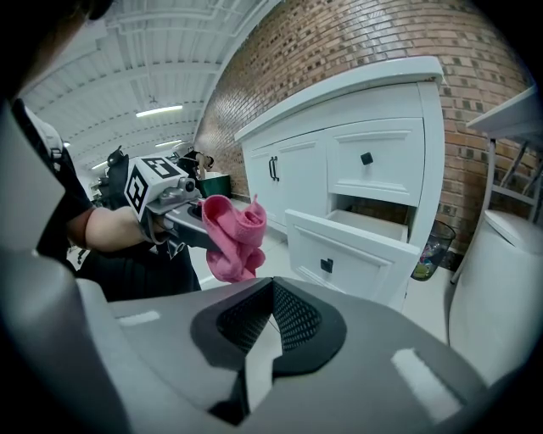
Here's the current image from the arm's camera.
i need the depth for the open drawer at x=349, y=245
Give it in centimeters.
Approximately 21.5cm.
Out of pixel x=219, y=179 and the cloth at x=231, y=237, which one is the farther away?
Pixel x=219, y=179.
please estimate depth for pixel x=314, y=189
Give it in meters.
Approximately 0.493m.
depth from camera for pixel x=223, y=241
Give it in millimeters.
Approximately 134mm.
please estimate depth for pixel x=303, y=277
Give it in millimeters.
Approximately 365mm.
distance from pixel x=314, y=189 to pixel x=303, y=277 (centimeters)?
Approximately 32.9cm.
